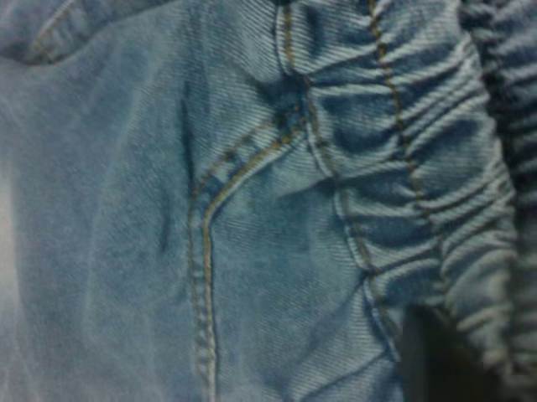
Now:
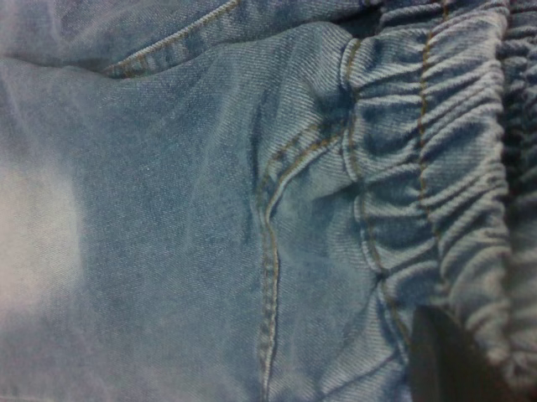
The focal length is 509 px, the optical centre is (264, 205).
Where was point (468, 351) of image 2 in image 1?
on the gripper
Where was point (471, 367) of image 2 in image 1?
on the gripper
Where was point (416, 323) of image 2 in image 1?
on the gripper
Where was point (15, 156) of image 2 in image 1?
out of view
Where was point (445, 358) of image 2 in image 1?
on the gripper
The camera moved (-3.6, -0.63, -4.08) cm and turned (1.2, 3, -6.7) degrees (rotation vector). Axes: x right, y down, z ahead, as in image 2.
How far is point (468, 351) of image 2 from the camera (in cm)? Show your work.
Match in image 1: it moves with the camera, so can't triangulate
Depth ≈ 10.2 cm
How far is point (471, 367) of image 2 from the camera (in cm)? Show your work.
Match in image 1: it moves with the camera, so can't triangulate
Depth ≈ 9.6 cm
